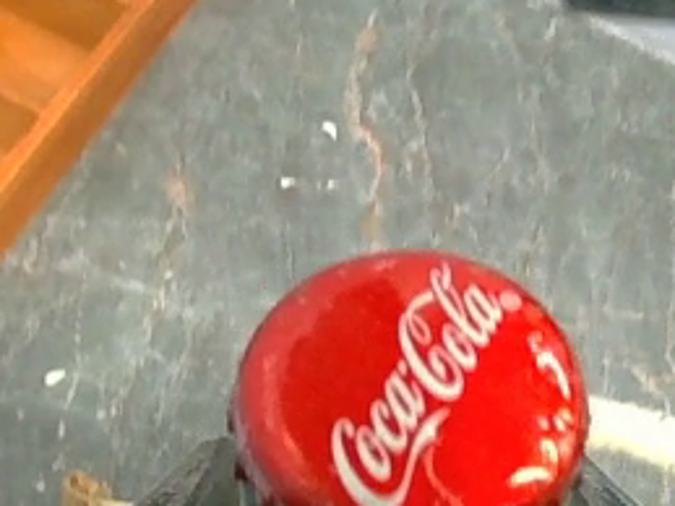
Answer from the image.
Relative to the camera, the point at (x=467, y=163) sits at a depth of 0.576 m.
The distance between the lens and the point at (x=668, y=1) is 0.163 m.
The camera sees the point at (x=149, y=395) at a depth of 0.456 m.
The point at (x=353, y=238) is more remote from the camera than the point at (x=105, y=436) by 0.088 m.
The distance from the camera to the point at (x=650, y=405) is 0.508 m.
